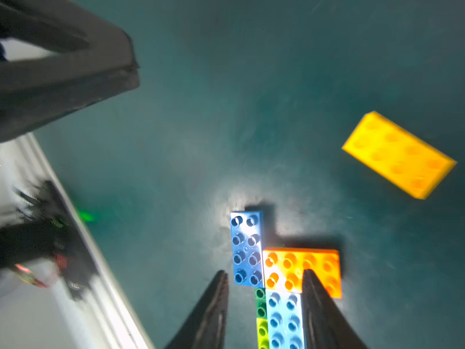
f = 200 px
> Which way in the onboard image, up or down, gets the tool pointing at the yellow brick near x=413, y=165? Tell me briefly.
I'd say up.
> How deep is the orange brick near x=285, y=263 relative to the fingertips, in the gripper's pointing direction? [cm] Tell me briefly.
Around 5.9 cm forward.
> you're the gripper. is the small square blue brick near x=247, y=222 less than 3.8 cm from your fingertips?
nope
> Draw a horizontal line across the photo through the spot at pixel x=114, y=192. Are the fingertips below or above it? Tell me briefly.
The fingertips appear below the spot at pixel x=114, y=192 in the photo.
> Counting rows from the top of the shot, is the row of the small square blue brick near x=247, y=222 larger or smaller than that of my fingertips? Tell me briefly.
The row number is smaller for the small square blue brick near x=247, y=222.
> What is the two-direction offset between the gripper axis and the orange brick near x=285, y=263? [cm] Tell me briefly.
You'd move 2.5 cm right and 5.6 cm down.
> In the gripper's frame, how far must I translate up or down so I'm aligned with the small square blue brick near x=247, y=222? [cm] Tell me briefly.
The gripper should go 3.6 cm down.
